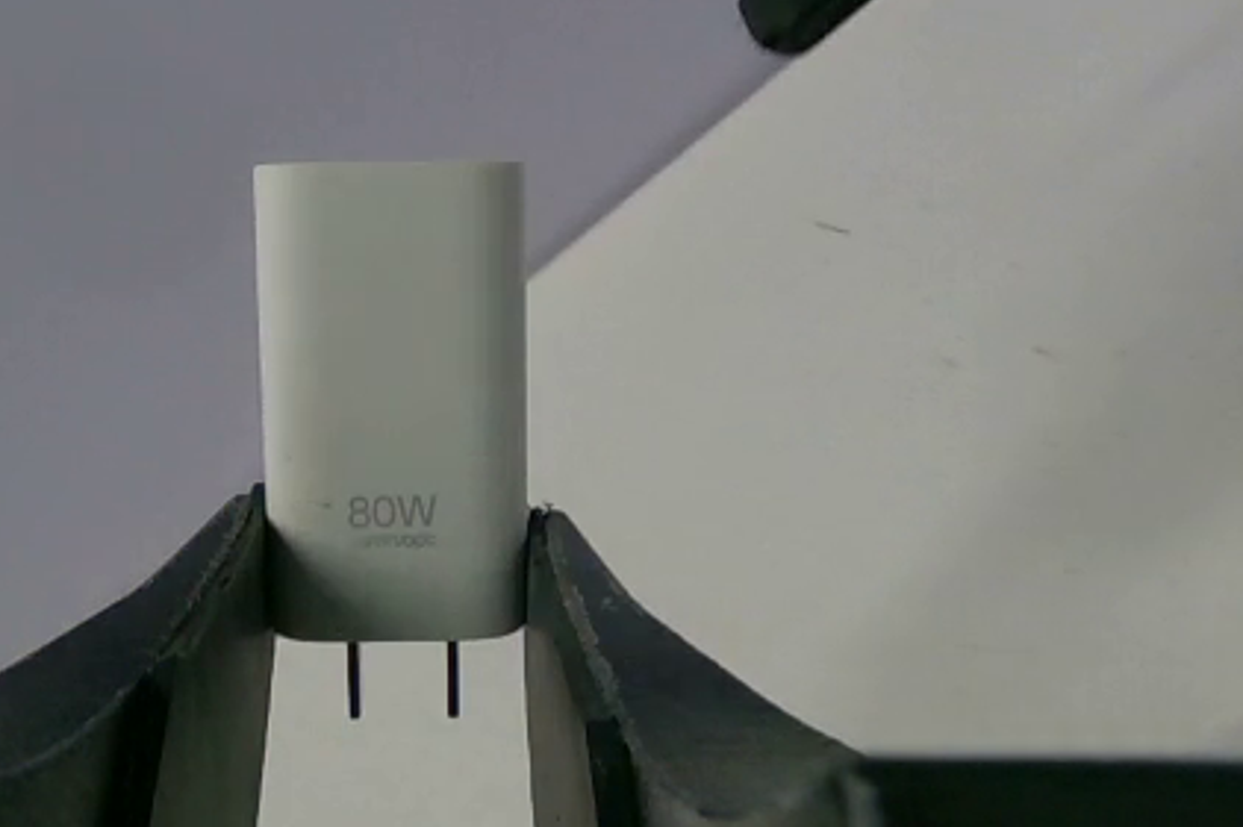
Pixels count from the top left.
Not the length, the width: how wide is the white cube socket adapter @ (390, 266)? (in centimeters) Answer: Roughly 3.0 cm.
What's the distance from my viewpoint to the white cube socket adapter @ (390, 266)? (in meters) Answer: Approximately 0.128 m.
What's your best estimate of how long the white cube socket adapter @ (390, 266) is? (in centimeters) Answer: Around 5.4 cm long.
